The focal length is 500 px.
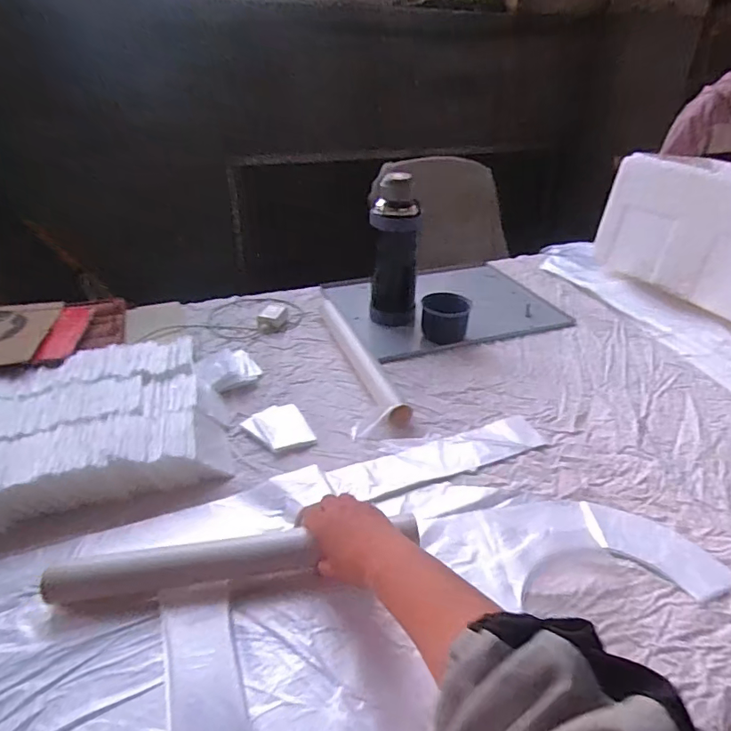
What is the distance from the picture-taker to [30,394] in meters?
0.684

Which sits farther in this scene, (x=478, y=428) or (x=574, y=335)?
(x=574, y=335)

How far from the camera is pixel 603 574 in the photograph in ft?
1.688

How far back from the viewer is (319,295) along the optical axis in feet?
3.507

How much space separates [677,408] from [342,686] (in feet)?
2.052

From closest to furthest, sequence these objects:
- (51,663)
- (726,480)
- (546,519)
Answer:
1. (51,663)
2. (546,519)
3. (726,480)

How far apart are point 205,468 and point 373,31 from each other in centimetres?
217.1

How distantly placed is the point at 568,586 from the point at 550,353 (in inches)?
18.51

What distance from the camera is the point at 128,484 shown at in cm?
59.5

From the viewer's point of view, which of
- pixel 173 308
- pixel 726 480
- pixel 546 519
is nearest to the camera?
pixel 546 519

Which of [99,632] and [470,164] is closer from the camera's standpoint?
[99,632]

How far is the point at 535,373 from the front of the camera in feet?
2.752

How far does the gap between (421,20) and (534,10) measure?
0.482 m

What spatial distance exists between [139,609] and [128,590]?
2.1 centimetres

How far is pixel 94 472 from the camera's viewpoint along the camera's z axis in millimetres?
570

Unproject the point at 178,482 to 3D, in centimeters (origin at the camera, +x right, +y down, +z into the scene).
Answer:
(-23.0, 14.4, 61.4)

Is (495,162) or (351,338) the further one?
(495,162)

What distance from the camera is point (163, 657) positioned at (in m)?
0.438

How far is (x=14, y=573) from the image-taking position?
499mm

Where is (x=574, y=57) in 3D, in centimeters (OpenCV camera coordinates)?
(95.0, -140.4, 227.9)

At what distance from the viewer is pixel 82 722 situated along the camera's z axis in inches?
15.72

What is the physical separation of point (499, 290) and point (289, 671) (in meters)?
0.873

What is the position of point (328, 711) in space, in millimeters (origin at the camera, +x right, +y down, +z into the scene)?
(-30, 282, 408)
